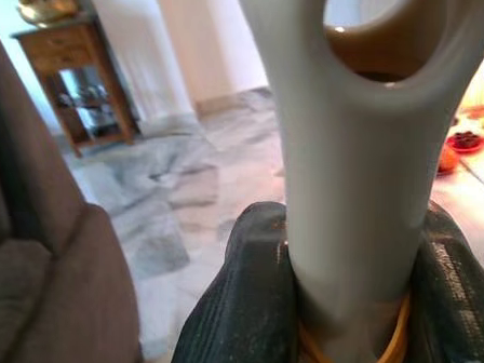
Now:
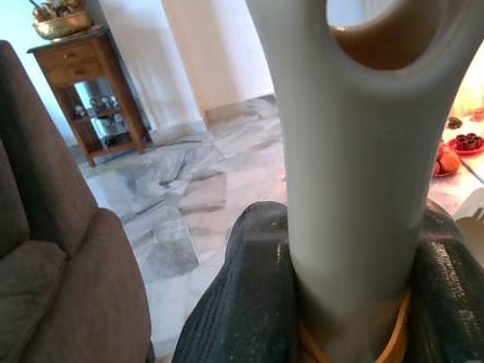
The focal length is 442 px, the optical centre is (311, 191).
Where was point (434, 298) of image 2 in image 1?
on the gripper
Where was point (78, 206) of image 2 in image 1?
[64, 202]
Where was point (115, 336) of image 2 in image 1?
[102, 340]
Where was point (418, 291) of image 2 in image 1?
on the gripper
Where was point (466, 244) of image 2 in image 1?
on the gripper
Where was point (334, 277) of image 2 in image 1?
on the gripper
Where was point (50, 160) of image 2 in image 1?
[34, 152]
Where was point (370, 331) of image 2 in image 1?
on the gripper
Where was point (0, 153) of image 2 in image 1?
out of view
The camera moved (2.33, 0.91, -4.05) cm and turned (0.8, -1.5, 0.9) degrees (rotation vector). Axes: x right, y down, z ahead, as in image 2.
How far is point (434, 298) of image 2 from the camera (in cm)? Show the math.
In image 1: it moves with the camera, so can't triangulate
Depth ≈ 6.3 cm
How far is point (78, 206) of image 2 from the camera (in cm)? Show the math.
In image 1: (64, 202)
Lens distortion: small
With the camera's turn undone = (64, 202) rotated by (-0.8, 1.5, -0.9) degrees = (79, 212)
Shift in y = 212 − 206 = 6 px, too small to triangulate
Depth ≈ 87.8 cm
